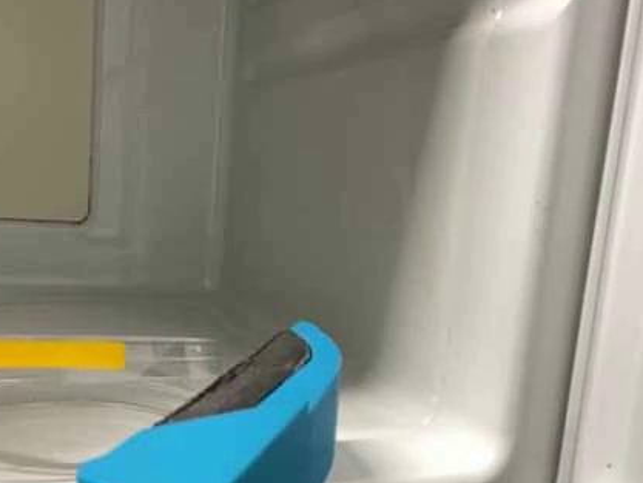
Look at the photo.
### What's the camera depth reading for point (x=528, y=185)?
193 millimetres

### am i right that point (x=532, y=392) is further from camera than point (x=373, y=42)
no

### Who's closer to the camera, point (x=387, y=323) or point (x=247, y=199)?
point (x=387, y=323)

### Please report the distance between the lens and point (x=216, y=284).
421 millimetres

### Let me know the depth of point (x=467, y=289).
212 millimetres

